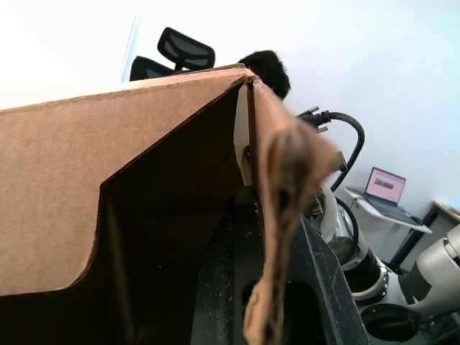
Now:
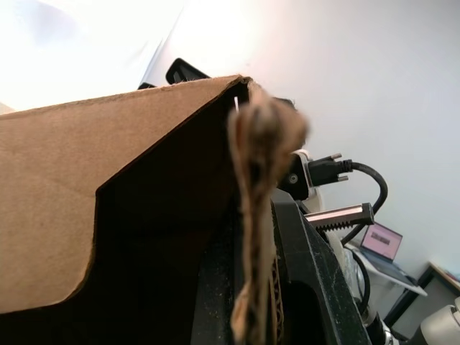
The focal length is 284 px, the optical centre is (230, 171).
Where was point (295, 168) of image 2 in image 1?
hidden
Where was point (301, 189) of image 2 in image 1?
hidden
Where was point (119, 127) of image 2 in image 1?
moved
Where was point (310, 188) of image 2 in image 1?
hidden
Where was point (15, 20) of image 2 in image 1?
out of view
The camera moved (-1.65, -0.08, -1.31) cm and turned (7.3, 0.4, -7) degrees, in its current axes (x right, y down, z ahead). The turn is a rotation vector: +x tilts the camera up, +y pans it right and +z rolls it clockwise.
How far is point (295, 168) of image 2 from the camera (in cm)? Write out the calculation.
Same point in image 1: hidden, so can't triangulate
Estimated depth ≈ 22.7 cm
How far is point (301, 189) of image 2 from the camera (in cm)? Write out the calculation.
Same point in image 1: hidden, so can't triangulate
Estimated depth ≈ 22.7 cm
